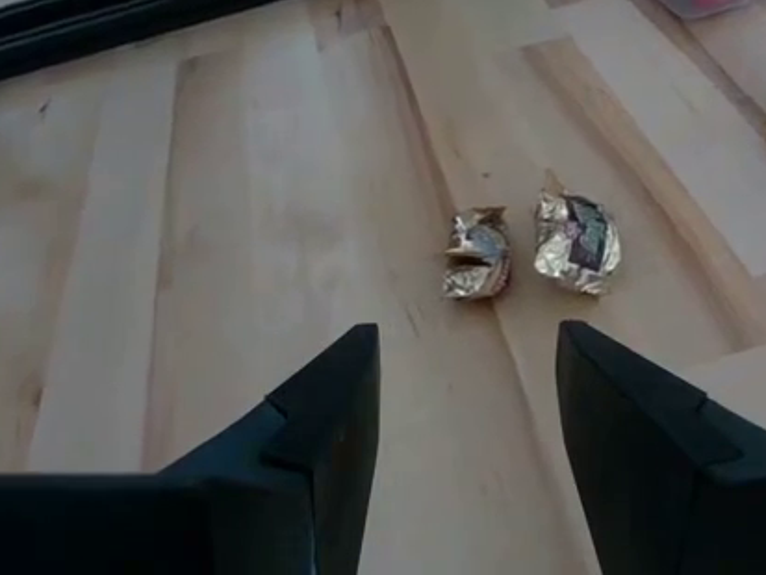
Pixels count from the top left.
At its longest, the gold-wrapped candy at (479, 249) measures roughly 3 centimetres.
